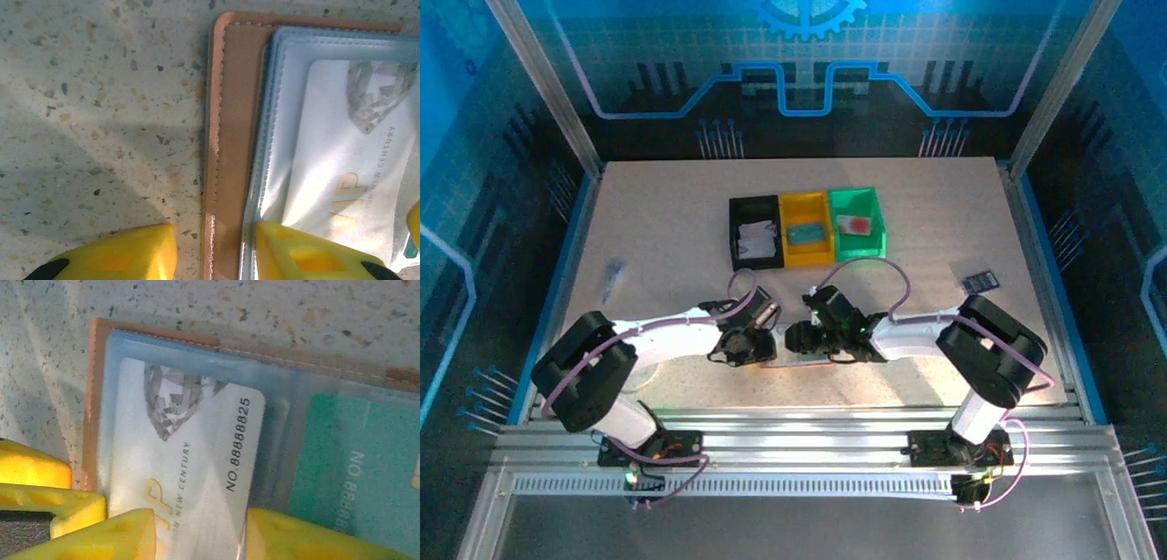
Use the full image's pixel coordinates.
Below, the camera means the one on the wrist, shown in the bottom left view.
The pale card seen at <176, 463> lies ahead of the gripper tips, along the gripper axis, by 1.9 cm.
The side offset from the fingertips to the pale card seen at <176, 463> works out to 0.7 cm left.
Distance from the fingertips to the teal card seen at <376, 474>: 4.5 cm.
